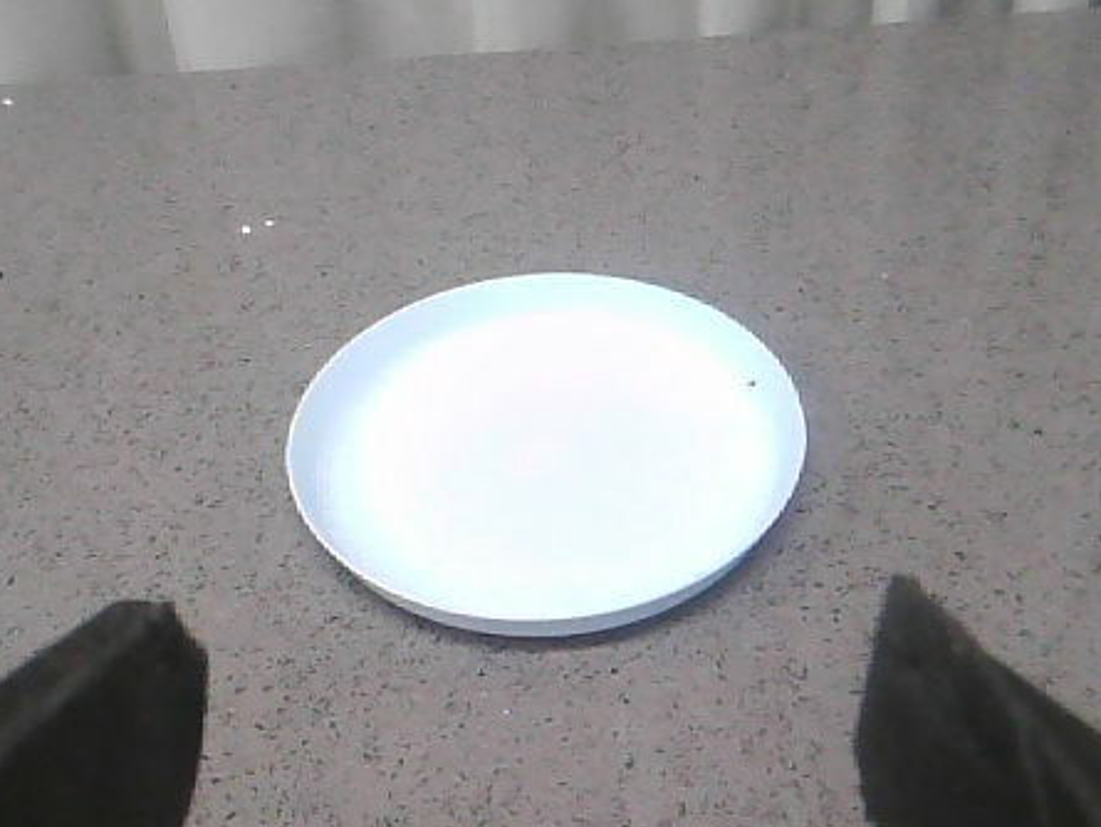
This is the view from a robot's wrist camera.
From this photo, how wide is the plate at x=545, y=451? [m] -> 0.182
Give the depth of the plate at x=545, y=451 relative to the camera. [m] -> 0.455
